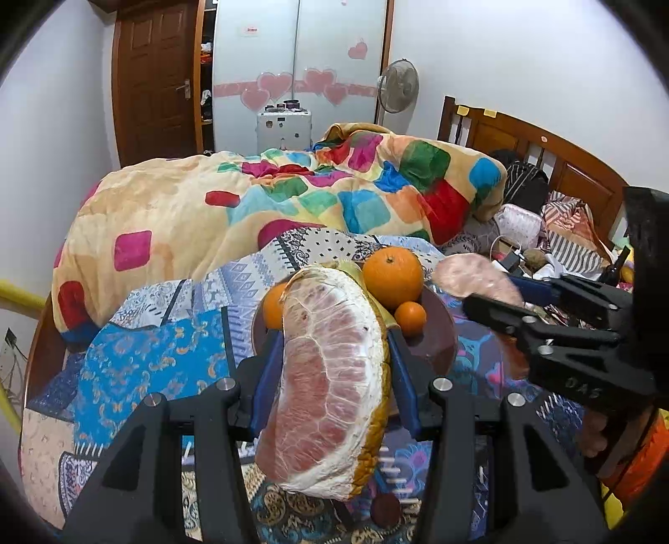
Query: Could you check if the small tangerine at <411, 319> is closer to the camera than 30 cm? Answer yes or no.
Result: Yes
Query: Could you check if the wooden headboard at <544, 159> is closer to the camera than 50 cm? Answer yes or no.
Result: No
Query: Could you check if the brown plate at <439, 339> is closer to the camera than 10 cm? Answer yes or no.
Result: No
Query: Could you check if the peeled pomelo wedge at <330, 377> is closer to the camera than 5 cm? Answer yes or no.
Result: No
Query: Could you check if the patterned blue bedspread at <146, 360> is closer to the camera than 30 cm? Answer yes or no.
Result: Yes
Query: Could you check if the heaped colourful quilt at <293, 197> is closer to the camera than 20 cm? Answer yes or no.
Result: No
